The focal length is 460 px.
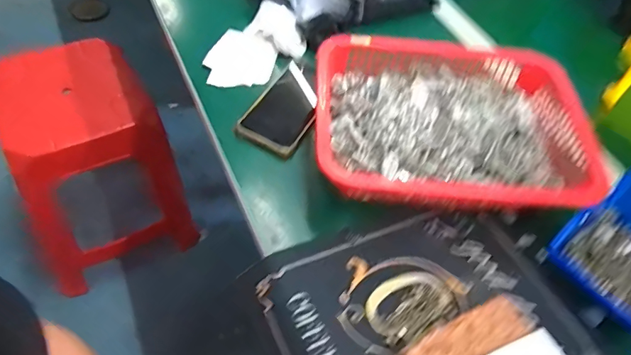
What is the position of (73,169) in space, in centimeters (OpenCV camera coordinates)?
(-48.1, -1.6, 86.7)

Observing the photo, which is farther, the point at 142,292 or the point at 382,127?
the point at 142,292

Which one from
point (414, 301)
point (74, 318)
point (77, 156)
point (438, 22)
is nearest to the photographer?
point (414, 301)

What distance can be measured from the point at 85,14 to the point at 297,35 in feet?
5.284

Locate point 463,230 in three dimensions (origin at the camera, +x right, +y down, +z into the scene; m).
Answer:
(0.154, 0.057, 0.496)

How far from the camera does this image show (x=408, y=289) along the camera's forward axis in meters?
0.444

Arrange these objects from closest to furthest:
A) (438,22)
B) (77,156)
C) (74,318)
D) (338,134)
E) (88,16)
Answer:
(338,134), (438,22), (77,156), (74,318), (88,16)

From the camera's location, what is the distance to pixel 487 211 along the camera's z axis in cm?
51.2

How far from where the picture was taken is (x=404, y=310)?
430mm

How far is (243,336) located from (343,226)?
79.2 centimetres

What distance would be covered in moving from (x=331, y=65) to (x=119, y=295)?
932 mm

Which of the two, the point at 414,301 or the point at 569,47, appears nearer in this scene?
the point at 414,301

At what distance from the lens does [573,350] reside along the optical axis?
17.12 inches

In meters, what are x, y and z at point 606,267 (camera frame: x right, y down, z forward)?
(0.280, 0.088, 0.468)

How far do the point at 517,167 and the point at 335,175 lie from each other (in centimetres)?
19.7

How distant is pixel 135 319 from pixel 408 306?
3.183 feet

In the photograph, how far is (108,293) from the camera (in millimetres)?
1163

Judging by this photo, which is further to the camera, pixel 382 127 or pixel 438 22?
pixel 438 22

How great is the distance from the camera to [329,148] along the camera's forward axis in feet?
1.528

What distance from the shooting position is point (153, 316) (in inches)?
46.51

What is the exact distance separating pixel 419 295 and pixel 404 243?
5.7cm

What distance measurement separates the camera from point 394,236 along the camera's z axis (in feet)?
1.571

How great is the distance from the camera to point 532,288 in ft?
1.539
